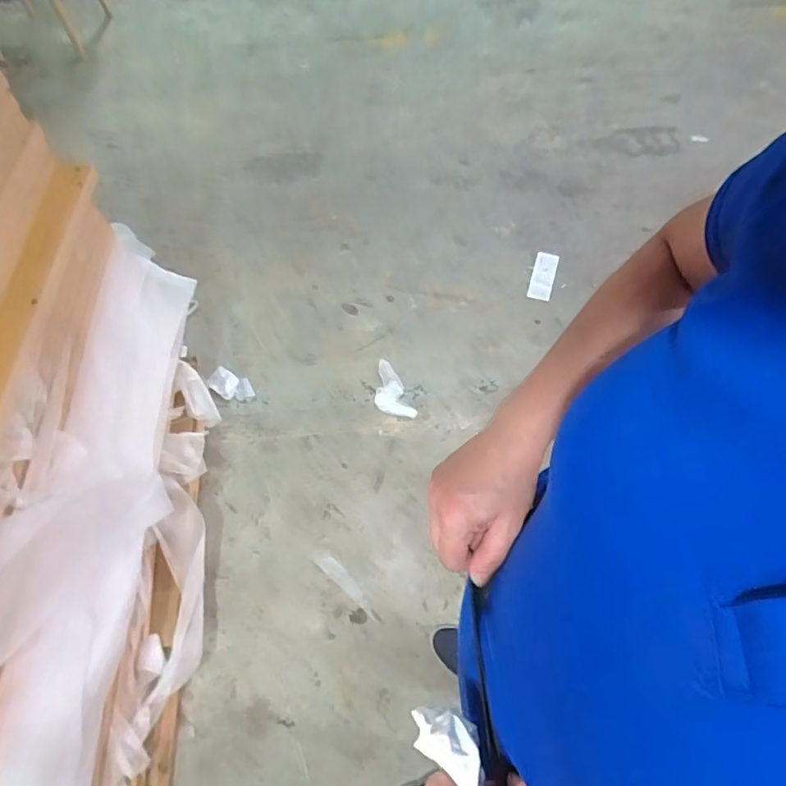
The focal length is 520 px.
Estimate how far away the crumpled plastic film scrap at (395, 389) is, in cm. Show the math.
Opposite edges: (380, 359), (412, 419)
True span ≈ 19.2 cm
Span in the image = √((412 − 380)² + (419 − 359)²) = 68 px
Depth = focal length × true span / span in the image = 520 × 19.2 / 68 = 146.8 cm
